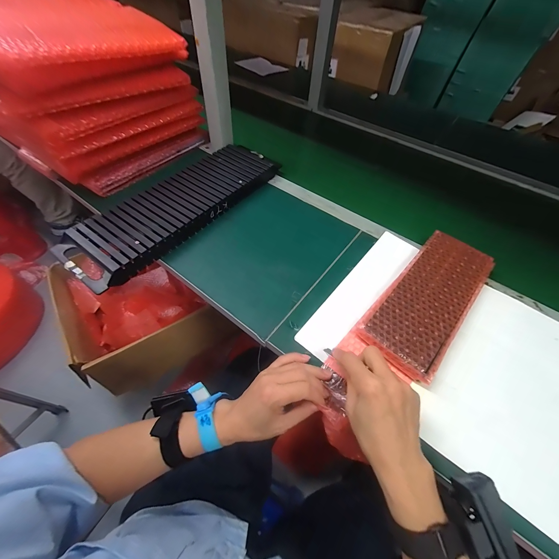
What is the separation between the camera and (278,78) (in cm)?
123.1

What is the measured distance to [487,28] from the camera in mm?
1689

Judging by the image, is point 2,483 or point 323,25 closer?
point 2,483

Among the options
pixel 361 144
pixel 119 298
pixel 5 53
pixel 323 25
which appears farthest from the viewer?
pixel 119 298

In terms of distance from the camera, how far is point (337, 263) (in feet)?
1.473

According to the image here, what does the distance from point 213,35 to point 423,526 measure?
745 millimetres

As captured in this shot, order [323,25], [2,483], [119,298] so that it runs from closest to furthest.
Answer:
[2,483] < [323,25] < [119,298]

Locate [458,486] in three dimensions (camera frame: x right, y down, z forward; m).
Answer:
(0.167, 0.193, 0.237)

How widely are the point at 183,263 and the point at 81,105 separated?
33.4cm

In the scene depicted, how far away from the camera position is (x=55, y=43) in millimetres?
382

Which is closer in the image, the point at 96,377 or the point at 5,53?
the point at 5,53

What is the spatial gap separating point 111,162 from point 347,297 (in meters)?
0.529

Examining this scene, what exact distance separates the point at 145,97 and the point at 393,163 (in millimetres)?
802

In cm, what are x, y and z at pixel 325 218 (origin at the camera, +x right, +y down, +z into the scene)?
(9.7, -12.7, 53.1)

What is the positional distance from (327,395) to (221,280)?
0.789 feet

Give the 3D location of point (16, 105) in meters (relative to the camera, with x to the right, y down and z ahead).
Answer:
(-0.407, -0.269, 0.393)

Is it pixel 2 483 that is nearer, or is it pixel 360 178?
pixel 2 483

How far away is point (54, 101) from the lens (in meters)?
0.413

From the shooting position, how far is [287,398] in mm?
285

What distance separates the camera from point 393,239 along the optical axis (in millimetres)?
492

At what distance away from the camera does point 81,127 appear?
45.0cm

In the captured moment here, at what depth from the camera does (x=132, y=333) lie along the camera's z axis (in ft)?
2.943

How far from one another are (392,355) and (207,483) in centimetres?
37.1
